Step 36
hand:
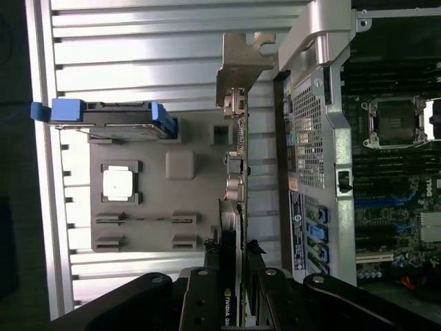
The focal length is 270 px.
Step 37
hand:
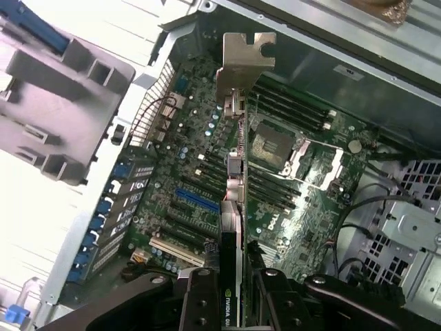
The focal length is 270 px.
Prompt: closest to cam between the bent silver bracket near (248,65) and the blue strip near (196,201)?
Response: the bent silver bracket

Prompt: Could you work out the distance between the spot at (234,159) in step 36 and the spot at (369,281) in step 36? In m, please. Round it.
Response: 0.38m

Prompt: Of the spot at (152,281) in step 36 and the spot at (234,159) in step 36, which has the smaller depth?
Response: the spot at (152,281) in step 36

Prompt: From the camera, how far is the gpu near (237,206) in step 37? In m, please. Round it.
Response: 0.15m

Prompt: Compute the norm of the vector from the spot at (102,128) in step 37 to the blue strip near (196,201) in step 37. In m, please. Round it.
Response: 0.18m

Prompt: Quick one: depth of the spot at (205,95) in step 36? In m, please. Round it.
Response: 0.41m

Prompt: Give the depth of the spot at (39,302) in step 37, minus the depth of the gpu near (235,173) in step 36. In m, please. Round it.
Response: 0.11m

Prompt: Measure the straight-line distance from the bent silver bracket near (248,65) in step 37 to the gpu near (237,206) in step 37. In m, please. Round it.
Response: 0.07m

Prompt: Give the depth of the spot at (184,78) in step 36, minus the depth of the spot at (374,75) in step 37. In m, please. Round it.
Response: 0.16m

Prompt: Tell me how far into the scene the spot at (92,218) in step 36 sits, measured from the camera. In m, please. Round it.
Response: 0.40m

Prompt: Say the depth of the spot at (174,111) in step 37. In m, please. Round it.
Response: 0.37m

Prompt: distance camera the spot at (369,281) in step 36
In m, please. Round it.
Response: 0.40m

